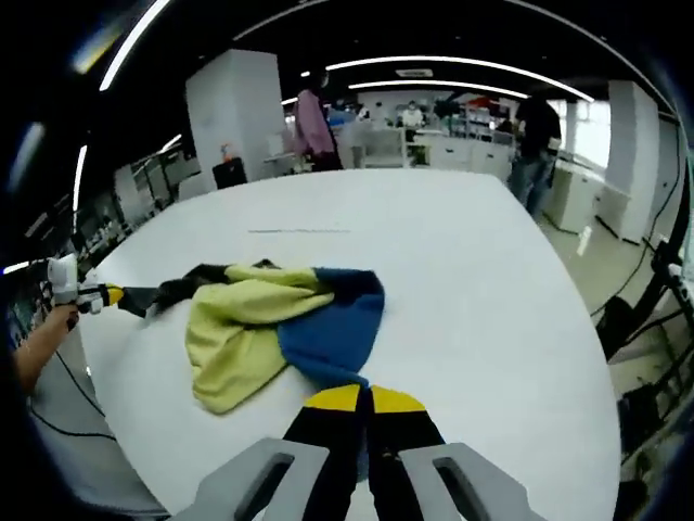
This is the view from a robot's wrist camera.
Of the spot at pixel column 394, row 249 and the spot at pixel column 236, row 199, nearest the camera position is the spot at pixel column 394, row 249.
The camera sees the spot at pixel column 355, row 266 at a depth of 14.6 inches.
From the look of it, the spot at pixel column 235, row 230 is 22.6 inches from the camera.
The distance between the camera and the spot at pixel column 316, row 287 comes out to 11.8 inches.
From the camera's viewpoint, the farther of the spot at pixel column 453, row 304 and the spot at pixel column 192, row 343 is the spot at pixel column 453, row 304.
